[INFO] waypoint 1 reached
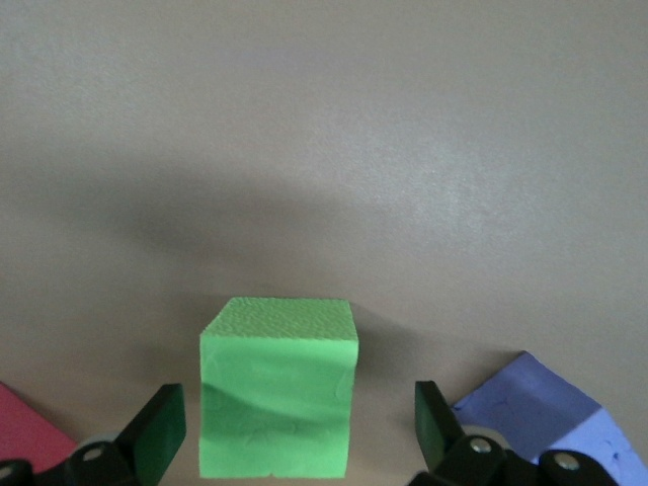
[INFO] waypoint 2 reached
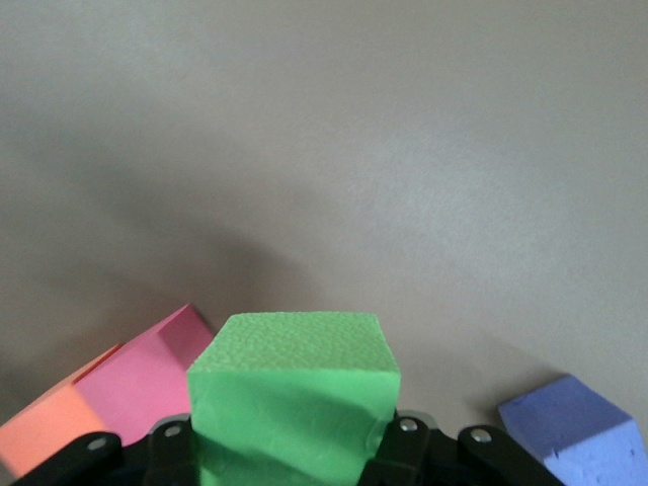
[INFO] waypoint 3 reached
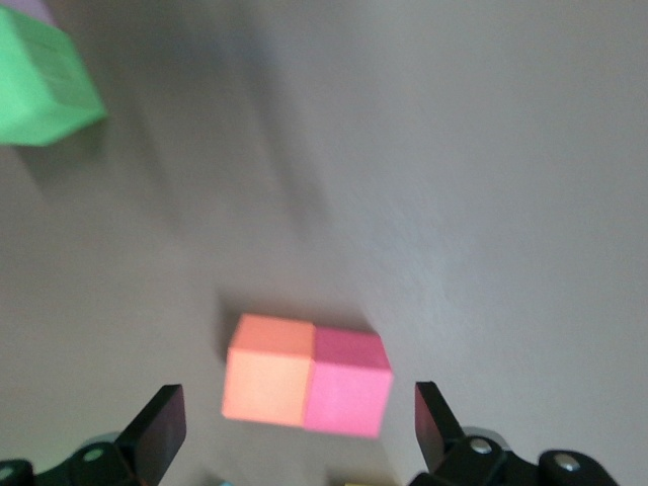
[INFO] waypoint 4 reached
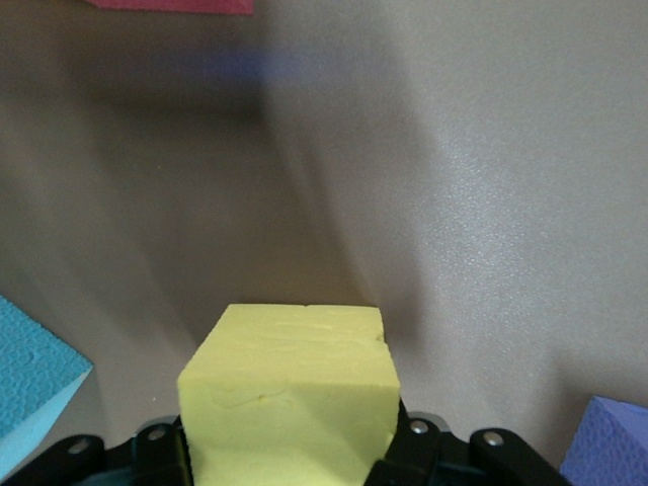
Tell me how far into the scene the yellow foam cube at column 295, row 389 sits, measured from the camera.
approximately 10.5 centimetres
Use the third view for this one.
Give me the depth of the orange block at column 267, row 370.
approximately 28.9 centimetres
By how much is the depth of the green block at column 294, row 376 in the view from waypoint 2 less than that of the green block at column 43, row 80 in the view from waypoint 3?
13.1 centimetres
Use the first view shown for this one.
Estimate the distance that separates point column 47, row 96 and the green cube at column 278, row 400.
approximately 18.2 centimetres
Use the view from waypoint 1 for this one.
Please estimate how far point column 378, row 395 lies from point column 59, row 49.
approximately 23.7 centimetres
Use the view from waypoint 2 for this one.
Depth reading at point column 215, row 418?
approximately 11.2 centimetres
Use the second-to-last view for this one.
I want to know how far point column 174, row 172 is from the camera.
approximately 30.9 centimetres
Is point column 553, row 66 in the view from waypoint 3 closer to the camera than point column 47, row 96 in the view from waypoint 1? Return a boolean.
false
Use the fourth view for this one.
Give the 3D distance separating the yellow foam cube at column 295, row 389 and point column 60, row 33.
approximately 15.8 centimetres
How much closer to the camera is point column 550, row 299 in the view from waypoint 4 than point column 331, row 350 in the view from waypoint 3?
15.7 centimetres
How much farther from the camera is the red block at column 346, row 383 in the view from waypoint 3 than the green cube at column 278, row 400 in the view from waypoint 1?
14.7 centimetres
